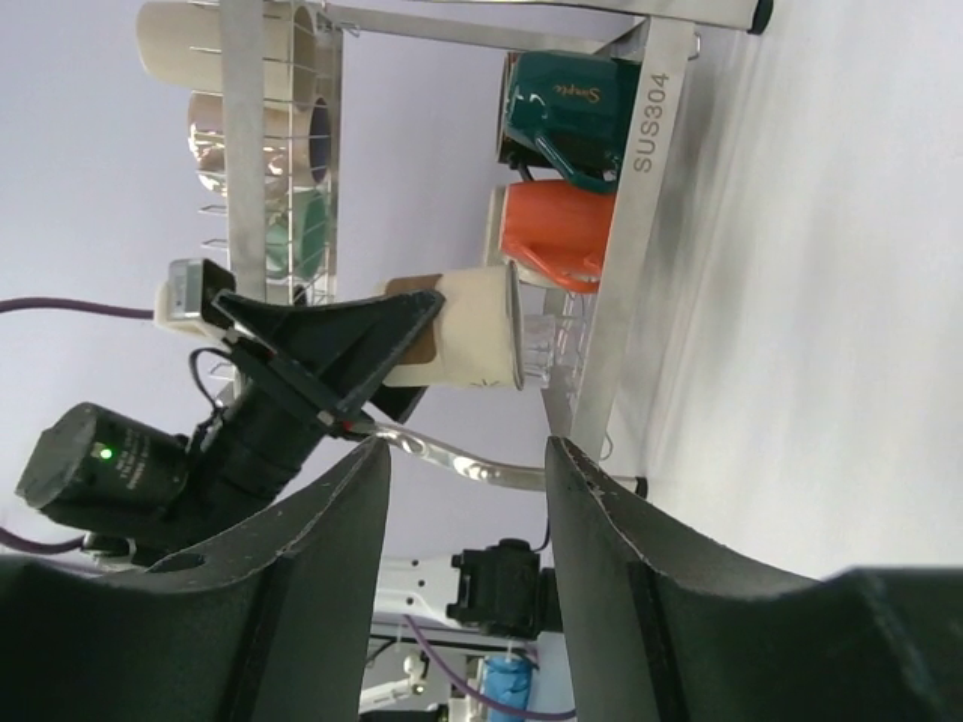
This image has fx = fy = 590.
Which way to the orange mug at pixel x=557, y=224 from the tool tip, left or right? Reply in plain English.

To grasp the orange mug at pixel x=557, y=224, the jaws have to slide right.

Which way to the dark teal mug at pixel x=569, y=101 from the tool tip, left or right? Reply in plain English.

To grasp the dark teal mug at pixel x=569, y=101, the jaws have to slide right.

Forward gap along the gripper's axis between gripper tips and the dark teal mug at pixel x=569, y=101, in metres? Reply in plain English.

Along the tool axis, the dark teal mug at pixel x=569, y=101 sits beyond the tool tip by 0.356 m.

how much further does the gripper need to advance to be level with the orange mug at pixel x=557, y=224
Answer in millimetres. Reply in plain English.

In the pointing direction, the distance still to close between the jaws and the orange mug at pixel x=557, y=224 is 318 mm.

